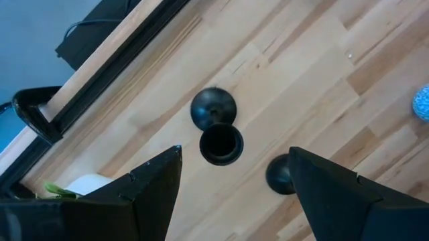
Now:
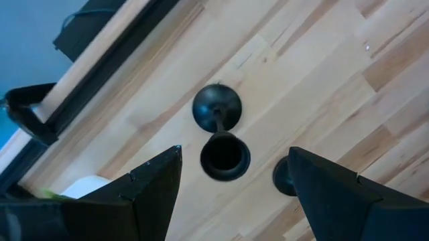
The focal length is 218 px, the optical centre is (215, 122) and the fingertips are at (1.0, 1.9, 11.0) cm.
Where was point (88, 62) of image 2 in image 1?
[94, 66]
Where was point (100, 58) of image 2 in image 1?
[105, 63]
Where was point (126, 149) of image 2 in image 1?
[127, 149]
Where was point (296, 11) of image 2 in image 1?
[285, 23]
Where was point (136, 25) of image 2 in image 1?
[139, 34]
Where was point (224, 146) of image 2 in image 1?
[221, 134]
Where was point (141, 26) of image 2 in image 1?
[144, 35]
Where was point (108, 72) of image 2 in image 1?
[112, 76]
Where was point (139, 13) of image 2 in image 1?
[141, 24]
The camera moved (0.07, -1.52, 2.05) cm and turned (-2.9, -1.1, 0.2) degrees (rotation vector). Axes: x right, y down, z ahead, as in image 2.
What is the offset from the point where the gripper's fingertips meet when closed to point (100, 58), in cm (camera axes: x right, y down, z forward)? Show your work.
Same point in image 1: (105, 63)
Lens distortion: small
With the camera's turn undone = (105, 63) rotated by (2.9, 1.1, -0.2) degrees = (108, 52)
Disparity in x = 108 − 100 = 8 px, too small to triangulate
Estimated depth ≈ 27.1 cm
Right of the camera ≈ -14.6 cm
Down from the camera ≈ -8.0 cm
Offset = (right, down, depth) − fingertips = (-14.6, -8.0, 27.1) − (1.0, 1.9, 11.0) = (-15.6, -9.9, 16.1) cm
Is that point where the fingertips would close? no
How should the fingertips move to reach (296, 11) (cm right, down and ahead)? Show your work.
Same point in image 1: (285, 23)
Lens distortion: small
With the camera's turn undone = (285, 23) rotated by (2.9, 1.1, -0.2) degrees = (291, 8)
Disparity in x = 291 − 296 = -5 px, too small to triangulate
Estimated depth ≈ 27.8 cm
Right of the camera ≈ 10.4 cm
Down from the camera ≈ -14.3 cm
Offset = (right, down, depth) − fingertips = (10.4, -14.3, 27.8) − (1.0, 1.9, 11.0) = (9.4, -16.2, 16.8) cm
Is that point where the fingertips would close? no
